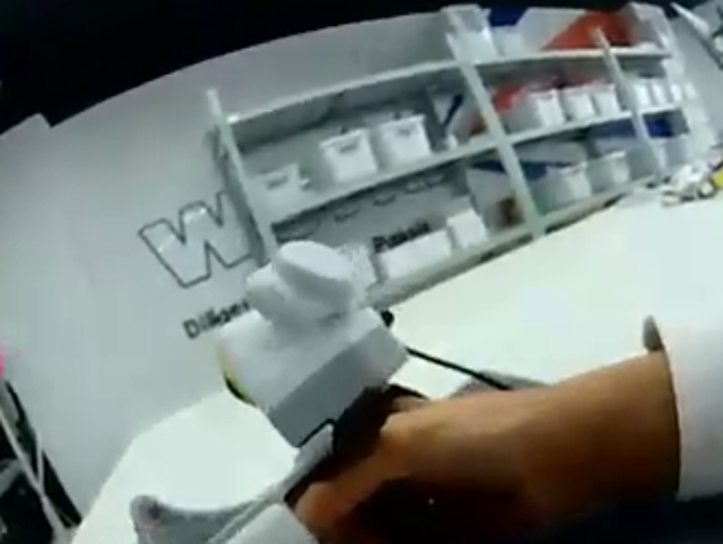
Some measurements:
> Depth check: which is nearer the camera, the surface at (237,450) or the surface at (121,262)?
Options: the surface at (237,450) | the surface at (121,262)
the surface at (237,450)
> How much farther into the scene does the surface at (38,284) lie than the surface at (551,281)?
Options: 102 cm | 160 cm
160 cm
> What is the distance between the surface at (373,102) and the surface at (38,284), measured point to point?
Options: 462 cm | 122 cm | 238 cm | 896 cm
238 cm
> Tell me the distance from the viewpoint to the surface at (351,176).
Options: 239 cm | 156 cm
239 cm
> Depth to the surface at (480,141), please.
Options: 571 cm | 267 cm
267 cm
> distance the surface at (551,281) and the surface at (121,262)
Options: 775 cm | 1354 cm | 443 cm | 254 cm
254 cm
> Need depth of the surface at (373,102) from the camera.
Options: 292 cm | 177 cm
292 cm
